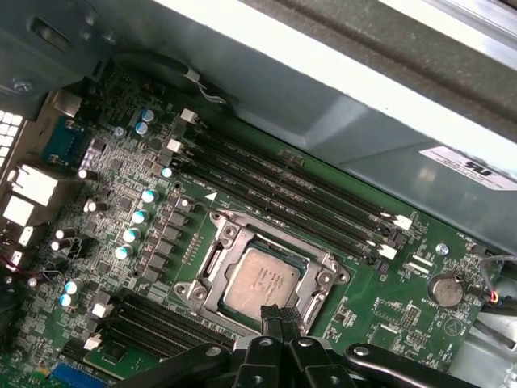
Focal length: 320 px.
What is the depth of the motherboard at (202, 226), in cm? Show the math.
Actual size ≈ 27.3 cm
Endpoints: (45, 226), (450, 226)
Size in the image = 450 - 45 = 405 px
Distance from the camera = focal length × actual size / size in the image = 320 × 27.3 / 405 = 21.6 cm
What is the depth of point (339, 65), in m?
0.06
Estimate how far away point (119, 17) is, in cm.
12.8
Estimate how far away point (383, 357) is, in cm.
10.3
